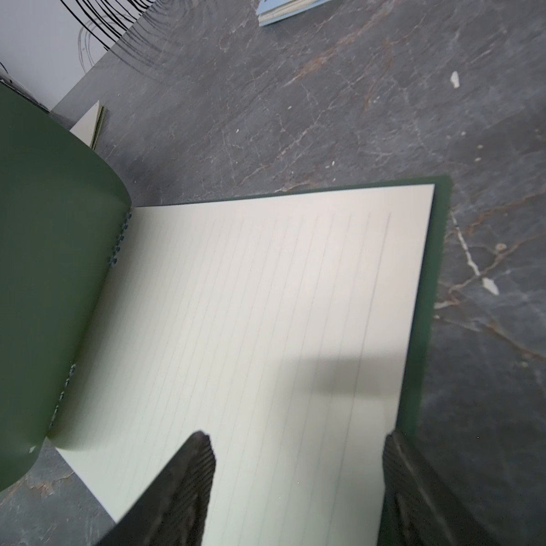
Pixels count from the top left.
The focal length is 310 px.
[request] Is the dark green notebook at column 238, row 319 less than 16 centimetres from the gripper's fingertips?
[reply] yes
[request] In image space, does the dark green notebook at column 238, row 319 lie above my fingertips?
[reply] yes
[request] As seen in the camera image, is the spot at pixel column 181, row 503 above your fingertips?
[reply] no
